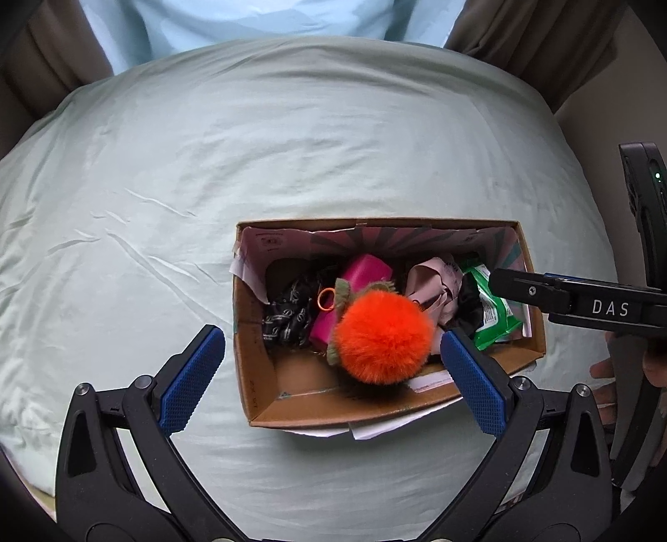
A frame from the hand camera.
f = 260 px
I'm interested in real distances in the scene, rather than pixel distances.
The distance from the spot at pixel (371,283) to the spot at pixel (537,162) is 54.1 centimeters.
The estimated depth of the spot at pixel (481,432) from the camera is 25.6 centimeters.
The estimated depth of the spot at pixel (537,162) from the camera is 42.8 centimeters.
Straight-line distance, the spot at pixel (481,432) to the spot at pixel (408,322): 27.4 centimeters.
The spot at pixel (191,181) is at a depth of 32.4 centimeters.
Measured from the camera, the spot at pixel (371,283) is 22.9 centimeters away.
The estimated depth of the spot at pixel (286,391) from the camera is 25.4 centimeters.
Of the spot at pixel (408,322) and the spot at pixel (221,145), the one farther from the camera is the spot at pixel (221,145).
